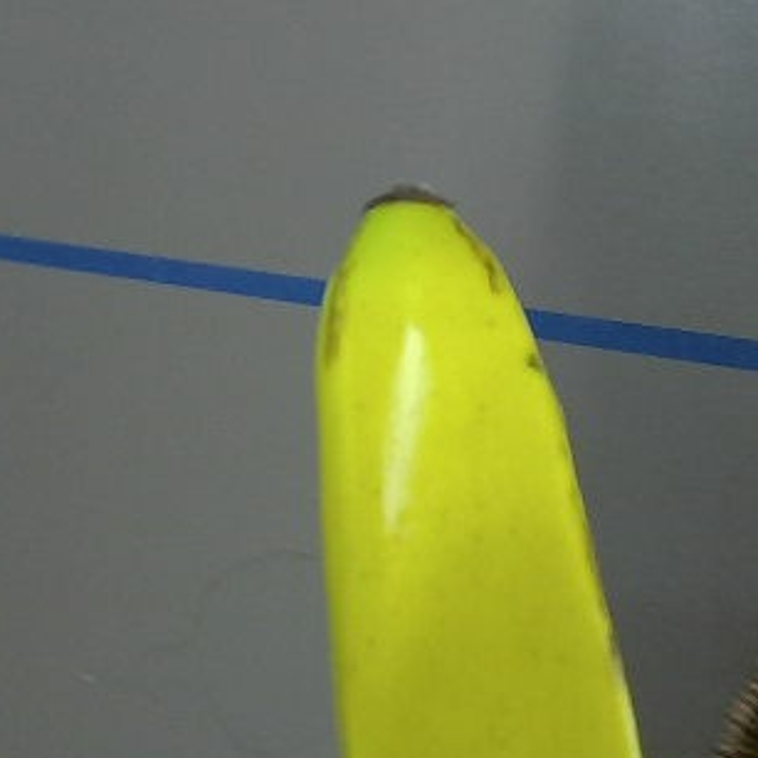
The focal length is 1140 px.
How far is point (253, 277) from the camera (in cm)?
43.5
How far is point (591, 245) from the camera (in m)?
0.401
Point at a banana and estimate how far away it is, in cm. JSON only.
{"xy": [490, 739], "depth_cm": 13.9}
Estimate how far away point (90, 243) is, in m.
0.458
